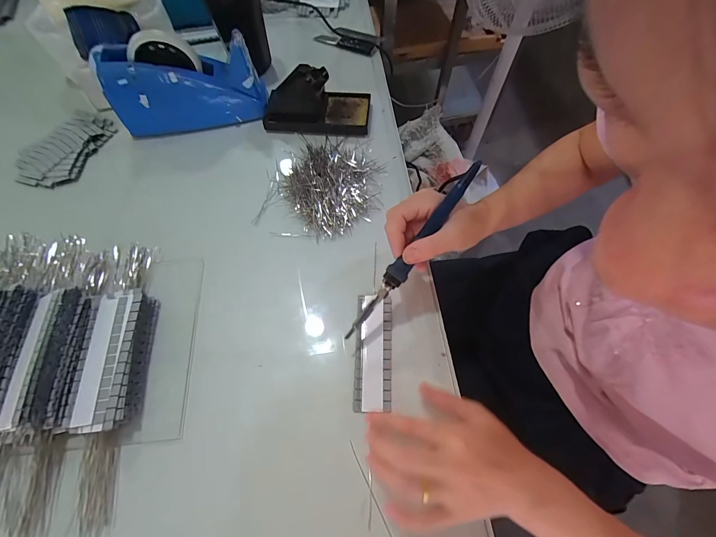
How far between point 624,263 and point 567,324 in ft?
1.073

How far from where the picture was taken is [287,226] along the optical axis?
44.3cm

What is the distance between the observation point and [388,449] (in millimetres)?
281

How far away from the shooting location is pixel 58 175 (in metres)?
0.476

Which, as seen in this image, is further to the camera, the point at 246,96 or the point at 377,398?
the point at 246,96

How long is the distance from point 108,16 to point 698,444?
0.775 m

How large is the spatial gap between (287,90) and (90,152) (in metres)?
0.307

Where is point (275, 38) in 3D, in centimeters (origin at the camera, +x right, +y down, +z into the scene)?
(-16.0, -44.5, 64.5)

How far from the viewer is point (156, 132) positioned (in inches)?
20.15

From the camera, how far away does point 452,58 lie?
4.164 feet

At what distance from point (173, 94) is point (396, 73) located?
3.038 ft

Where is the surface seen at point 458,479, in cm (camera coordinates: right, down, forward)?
(8.0, 16.6, 26.3)

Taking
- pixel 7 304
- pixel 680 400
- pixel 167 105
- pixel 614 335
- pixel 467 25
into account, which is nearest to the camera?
pixel 680 400

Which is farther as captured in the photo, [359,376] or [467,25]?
[467,25]

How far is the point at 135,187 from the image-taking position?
1.610 ft

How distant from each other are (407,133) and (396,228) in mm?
761

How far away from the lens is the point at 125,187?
0.487m

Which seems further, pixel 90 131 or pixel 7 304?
pixel 90 131

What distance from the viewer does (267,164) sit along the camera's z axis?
502mm

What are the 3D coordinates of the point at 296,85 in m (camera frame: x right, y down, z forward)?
(-0.088, -0.264, 0.480)

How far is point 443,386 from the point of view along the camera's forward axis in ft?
1.139

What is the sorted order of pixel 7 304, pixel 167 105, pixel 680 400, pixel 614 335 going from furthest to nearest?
pixel 167 105
pixel 7 304
pixel 614 335
pixel 680 400

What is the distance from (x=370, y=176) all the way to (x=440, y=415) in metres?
0.320
